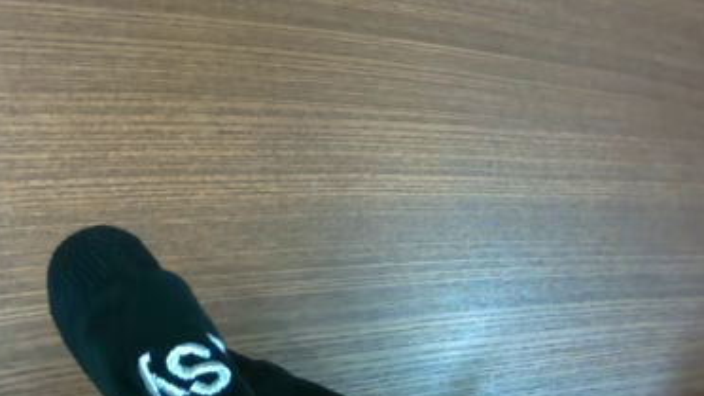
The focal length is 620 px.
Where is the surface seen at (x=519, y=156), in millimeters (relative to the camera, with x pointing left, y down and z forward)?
(-84, -21, 332)

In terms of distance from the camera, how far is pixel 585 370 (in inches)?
12.57

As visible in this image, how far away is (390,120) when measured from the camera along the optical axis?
0.975 ft

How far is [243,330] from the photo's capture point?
0.236 metres

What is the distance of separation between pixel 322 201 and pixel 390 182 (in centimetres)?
3.7

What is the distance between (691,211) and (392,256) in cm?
21.1

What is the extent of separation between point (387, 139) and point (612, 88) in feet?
0.535

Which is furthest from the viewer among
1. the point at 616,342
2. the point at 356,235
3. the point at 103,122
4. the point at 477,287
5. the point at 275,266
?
the point at 616,342

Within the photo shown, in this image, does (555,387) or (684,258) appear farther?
(684,258)

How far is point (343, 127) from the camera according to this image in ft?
0.927

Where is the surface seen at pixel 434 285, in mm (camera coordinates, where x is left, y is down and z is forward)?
(-36, 40, 286)

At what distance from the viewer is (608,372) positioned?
326 mm

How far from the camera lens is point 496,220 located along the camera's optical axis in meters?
0.314

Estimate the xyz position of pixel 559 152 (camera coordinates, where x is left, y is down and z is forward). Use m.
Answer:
(-0.108, -0.023, 0.347)

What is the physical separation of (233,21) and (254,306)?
12.3cm

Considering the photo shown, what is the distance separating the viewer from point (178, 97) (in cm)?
24.6

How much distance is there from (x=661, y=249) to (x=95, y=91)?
1.024ft

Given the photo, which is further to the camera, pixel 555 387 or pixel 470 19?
pixel 470 19

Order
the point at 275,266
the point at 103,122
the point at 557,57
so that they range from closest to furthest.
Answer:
1. the point at 103,122
2. the point at 275,266
3. the point at 557,57

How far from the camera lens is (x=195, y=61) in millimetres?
254

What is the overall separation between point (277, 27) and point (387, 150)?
7.5 cm

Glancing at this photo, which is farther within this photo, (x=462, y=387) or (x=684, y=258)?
(x=684, y=258)

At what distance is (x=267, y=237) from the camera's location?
0.822ft
